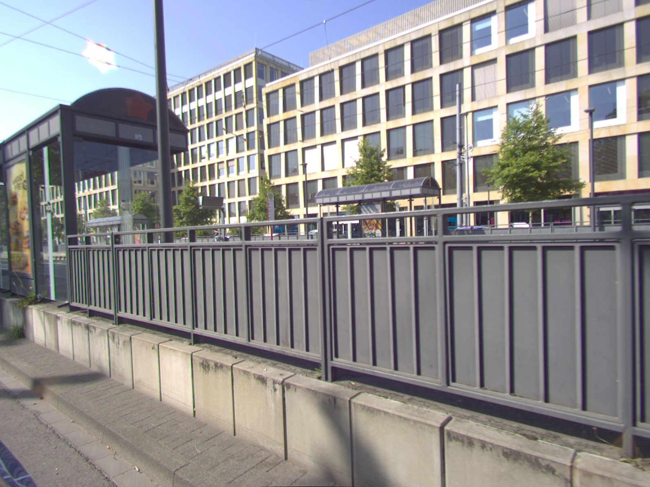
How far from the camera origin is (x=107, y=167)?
8189 mm

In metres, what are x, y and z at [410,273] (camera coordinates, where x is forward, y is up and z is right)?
(13.82, -0.98, 2.87)

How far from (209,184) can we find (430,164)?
4835 centimetres

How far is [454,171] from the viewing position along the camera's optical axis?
117 ft

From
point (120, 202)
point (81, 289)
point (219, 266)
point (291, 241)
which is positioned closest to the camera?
point (291, 241)

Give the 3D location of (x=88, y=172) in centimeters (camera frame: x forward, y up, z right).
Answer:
(879, 154, -525)

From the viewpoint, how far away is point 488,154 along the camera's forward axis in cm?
3367

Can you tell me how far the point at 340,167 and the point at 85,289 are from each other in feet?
123

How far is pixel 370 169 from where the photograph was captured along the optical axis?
32662 millimetres

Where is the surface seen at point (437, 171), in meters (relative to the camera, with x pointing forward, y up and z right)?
(36.35, 6.18, 9.98)

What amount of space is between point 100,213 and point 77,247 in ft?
222

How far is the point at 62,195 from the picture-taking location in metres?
4.98

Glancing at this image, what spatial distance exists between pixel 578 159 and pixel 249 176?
48976 mm

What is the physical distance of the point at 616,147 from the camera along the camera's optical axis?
28.7 metres

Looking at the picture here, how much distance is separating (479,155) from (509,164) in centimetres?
869

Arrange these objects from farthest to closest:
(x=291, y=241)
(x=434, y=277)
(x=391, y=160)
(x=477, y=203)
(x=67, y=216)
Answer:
(x=391, y=160)
(x=477, y=203)
(x=434, y=277)
(x=67, y=216)
(x=291, y=241)

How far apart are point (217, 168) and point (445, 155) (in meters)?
48.8

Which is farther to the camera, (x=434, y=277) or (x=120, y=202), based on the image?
(x=434, y=277)

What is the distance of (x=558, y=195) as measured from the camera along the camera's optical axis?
24.9m

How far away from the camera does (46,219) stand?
550 centimetres

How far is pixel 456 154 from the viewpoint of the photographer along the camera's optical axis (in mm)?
35149

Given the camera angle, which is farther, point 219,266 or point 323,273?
point 219,266

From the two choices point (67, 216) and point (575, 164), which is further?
point (575, 164)
